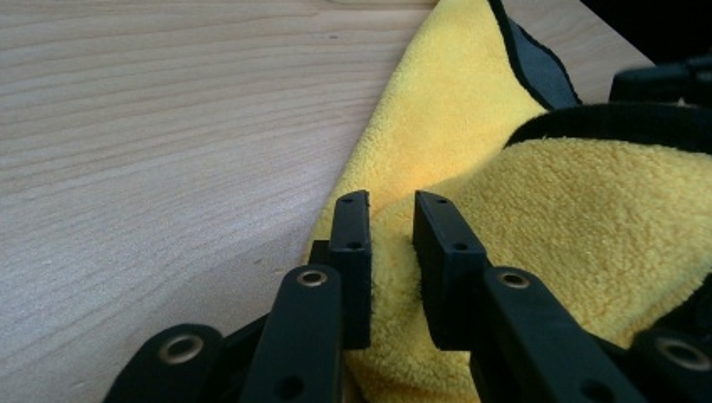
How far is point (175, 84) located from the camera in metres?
0.145

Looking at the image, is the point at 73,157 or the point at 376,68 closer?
the point at 73,157

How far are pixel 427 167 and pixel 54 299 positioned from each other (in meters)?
0.140

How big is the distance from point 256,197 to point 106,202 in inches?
1.78

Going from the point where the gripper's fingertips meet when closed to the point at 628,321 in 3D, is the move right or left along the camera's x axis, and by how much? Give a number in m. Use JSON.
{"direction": "right", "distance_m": 0.058}

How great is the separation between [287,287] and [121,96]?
112 millimetres

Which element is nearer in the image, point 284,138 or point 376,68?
point 284,138

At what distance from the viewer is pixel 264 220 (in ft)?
0.420

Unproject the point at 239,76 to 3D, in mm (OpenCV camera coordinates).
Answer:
(-52, -56, 162)

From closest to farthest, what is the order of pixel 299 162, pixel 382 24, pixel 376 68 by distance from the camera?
pixel 299 162
pixel 376 68
pixel 382 24

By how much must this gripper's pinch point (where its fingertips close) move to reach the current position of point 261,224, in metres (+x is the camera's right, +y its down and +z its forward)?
(-0.043, 0.000, 0.013)

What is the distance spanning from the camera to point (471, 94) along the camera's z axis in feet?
0.691

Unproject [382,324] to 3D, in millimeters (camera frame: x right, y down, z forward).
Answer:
(6, 30, 88)

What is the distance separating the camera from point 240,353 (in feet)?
0.209

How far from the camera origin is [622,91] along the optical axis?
25.5 centimetres

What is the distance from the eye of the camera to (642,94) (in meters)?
0.251

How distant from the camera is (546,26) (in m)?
0.374

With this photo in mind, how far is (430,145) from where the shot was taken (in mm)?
176

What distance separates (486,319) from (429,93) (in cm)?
15.0

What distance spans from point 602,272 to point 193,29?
0.605ft

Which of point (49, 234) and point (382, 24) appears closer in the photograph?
point (49, 234)

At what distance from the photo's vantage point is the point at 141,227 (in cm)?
11.0

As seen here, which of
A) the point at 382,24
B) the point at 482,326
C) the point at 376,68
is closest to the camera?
the point at 482,326

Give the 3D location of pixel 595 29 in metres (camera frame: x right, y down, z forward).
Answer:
(0.293, -0.212, 0.444)

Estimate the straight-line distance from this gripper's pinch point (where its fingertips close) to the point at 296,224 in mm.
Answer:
36

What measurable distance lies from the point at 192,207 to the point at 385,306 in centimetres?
7.3

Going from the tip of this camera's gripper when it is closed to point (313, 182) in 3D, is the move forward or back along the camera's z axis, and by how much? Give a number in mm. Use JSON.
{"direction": "forward", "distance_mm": 32}
